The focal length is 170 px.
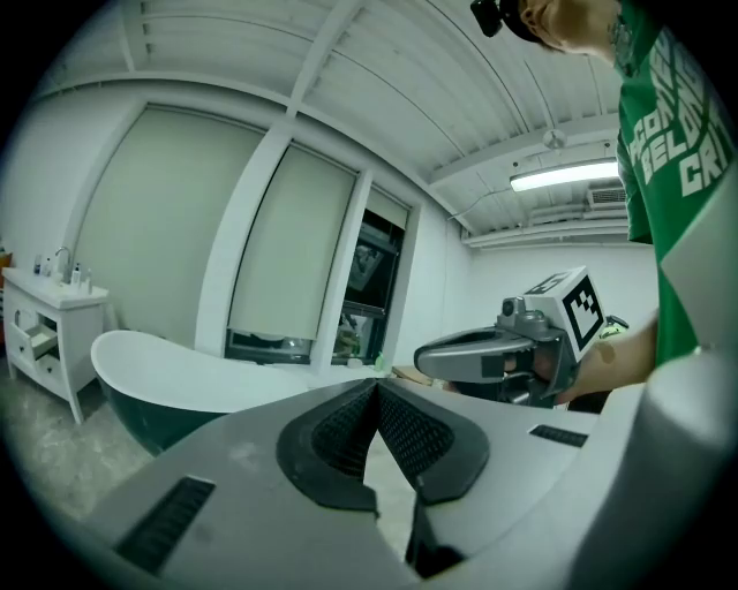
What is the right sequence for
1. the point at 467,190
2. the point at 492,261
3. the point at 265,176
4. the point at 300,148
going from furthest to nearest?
the point at 492,261
the point at 467,190
the point at 300,148
the point at 265,176

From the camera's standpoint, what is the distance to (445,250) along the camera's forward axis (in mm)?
2330

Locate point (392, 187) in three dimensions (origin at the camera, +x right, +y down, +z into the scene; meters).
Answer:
(0.256, -1.288, 1.850)

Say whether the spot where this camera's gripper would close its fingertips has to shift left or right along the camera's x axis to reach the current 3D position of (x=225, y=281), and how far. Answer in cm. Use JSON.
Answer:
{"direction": "left", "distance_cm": 104.2}

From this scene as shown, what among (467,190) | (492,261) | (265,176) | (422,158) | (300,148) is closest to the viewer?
(265,176)

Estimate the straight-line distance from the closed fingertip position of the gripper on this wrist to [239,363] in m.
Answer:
1.39

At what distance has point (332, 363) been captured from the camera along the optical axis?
180.7cm

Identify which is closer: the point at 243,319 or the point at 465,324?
the point at 243,319

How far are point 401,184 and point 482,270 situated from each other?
1892 millimetres

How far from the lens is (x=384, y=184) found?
6.001 ft

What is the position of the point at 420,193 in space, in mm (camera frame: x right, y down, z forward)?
(627, -1313, 1979)

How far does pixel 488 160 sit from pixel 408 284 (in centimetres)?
150.4

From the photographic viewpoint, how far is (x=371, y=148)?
1429 millimetres

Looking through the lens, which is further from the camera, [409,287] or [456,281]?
[456,281]

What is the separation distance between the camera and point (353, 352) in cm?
200.1

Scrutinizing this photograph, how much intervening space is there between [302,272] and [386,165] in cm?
150.2

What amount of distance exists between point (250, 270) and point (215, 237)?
0.38 m

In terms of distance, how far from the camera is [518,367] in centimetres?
12.1

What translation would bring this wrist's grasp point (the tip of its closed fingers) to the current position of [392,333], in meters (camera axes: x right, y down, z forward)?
(0.244, 0.384, 1.871)

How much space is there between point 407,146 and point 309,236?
140.2cm

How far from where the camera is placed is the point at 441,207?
2.25m

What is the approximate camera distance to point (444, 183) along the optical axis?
1.69 meters

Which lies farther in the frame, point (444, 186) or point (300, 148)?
point (444, 186)

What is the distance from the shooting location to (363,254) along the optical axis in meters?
1.96

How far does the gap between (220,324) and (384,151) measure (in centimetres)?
210.2

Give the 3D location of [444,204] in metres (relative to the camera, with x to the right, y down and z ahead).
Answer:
(0.976, -1.217, 2.052)

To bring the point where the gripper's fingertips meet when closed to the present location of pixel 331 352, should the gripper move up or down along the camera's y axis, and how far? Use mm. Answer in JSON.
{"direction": "down", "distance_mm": 454}
